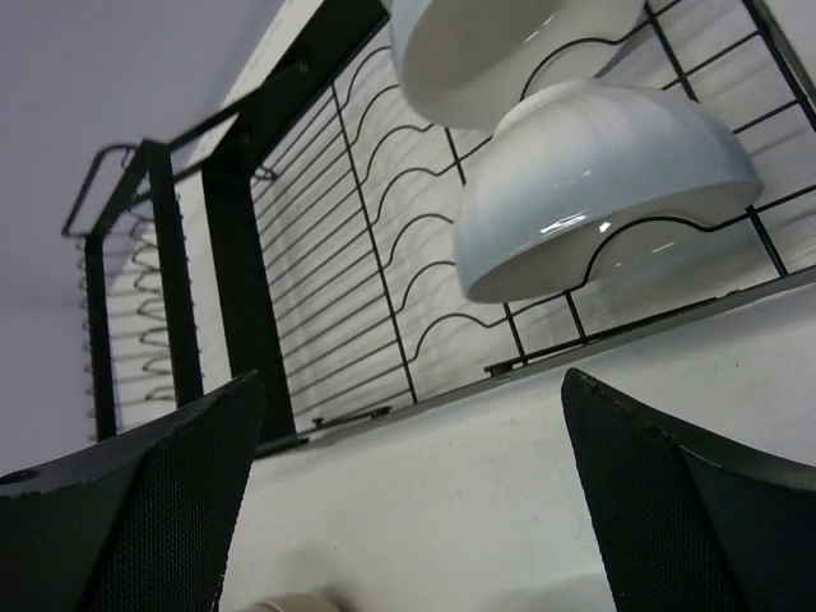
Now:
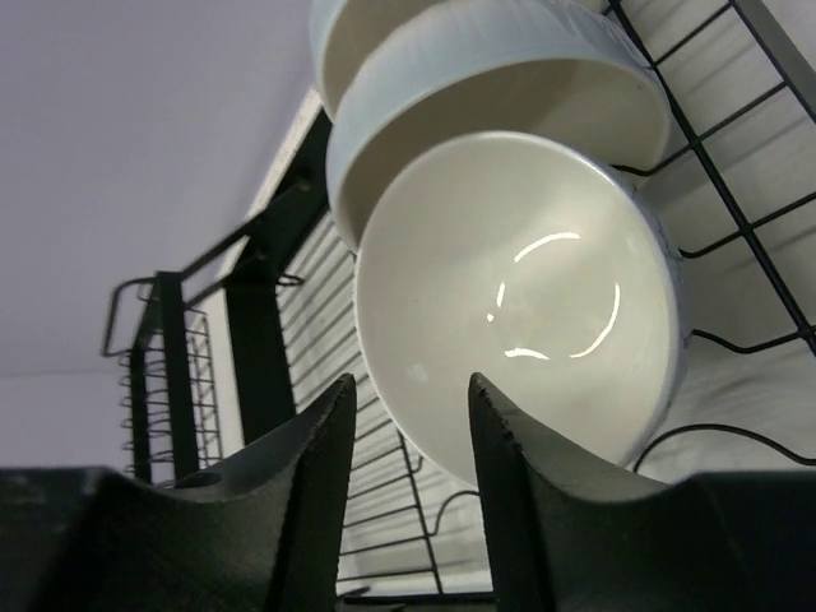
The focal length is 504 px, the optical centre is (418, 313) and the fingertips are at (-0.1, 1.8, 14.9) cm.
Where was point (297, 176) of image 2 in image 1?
[299, 55]
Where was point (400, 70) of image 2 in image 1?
out of view
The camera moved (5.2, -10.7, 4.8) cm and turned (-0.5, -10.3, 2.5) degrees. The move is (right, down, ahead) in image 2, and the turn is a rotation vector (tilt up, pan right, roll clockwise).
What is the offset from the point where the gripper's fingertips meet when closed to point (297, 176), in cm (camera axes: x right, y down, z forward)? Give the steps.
In image 1: (299, 55)
Lens distortion: small
Without the rotation = (299, 55) rotated by (0.5, 10.3, -2.5) degrees = (381, 60)
Disparity in y = 60 - 176 = -116 px
Pixels from centre = 60 - 313 = -253 px
Depth = (focal length * move down - pixels from centre * move ahead) / disparity = (504 * (-10.7) - (-253) * 4.8) / (-116) = (-5392.8 - (-1214.4)) / (-116) = -4178.4 / (-116) = 36.0 cm
Right of the camera = (x - centre x) * depth / focal length = (297 - 418) * 36.0 / 504 = -8.6 cm
Down from the camera = (y - centre y) * depth / focal length = (176 - 313) * 36.0 / 504 = -9.8 cm
From the fingertips = (right, down, depth) - fingertips = (-8.6, -9.8, 36.0) - (-0.1, 1.8, 14.9) = (-8.5, -11.6, 21.1) cm
Between the fingers? no
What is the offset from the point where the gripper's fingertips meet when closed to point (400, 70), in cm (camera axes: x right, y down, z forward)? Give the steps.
In image 1: out of view, so can't triangulate
Depth: about 14.4 cm
Right of the camera = (x - centre x) * depth / focal length = (400 - 418) * 14.4 / 504 = -0.5 cm
Down from the camera = (y - centre y) * depth / focal length = (70 - 313) * 14.4 / 504 = -6.9 cm
From the fingertips = (right, down, depth) - fingertips = (-0.5, -6.9, 14.4) - (-0.1, 1.8, 14.9) = (-0.4, -8.7, -0.5) cm
Between the fingers? no
